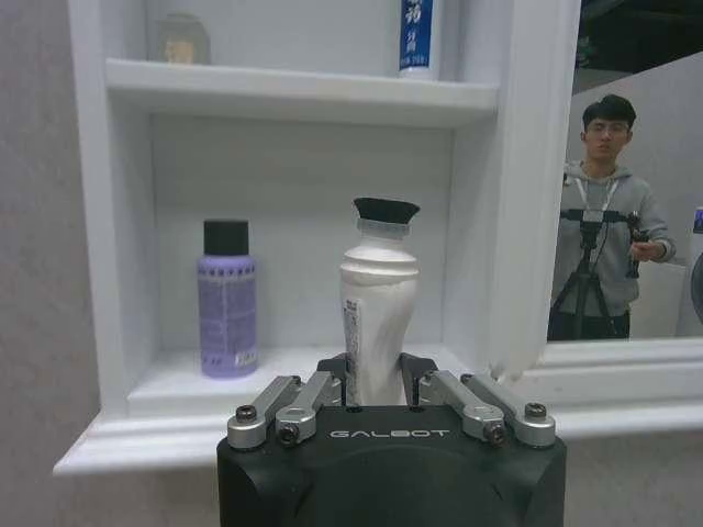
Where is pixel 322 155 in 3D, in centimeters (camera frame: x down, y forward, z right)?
(-10.2, 38.6, -2.9)

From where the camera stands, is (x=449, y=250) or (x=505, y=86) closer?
(x=505, y=86)

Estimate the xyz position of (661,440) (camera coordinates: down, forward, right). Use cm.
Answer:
(19.0, 47.4, 34.1)

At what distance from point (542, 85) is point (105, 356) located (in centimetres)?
35.0

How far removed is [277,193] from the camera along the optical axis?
1.265ft

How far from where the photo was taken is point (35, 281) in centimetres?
36.9

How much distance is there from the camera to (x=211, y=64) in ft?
1.17

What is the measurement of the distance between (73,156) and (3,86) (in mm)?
72

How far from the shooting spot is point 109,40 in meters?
0.27

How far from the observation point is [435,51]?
0.35 meters

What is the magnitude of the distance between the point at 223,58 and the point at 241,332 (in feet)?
0.75

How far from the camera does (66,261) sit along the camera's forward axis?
0.37 metres

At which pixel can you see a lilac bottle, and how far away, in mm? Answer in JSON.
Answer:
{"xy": [227, 300], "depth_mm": 323}

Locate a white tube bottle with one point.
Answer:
(376, 309)

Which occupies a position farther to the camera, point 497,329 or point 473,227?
point 473,227

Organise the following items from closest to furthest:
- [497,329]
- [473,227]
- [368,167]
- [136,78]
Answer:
[136,78], [497,329], [473,227], [368,167]

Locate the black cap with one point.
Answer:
(385, 210)

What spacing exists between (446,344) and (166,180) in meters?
0.29

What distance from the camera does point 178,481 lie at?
0.40m

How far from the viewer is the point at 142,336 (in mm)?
335
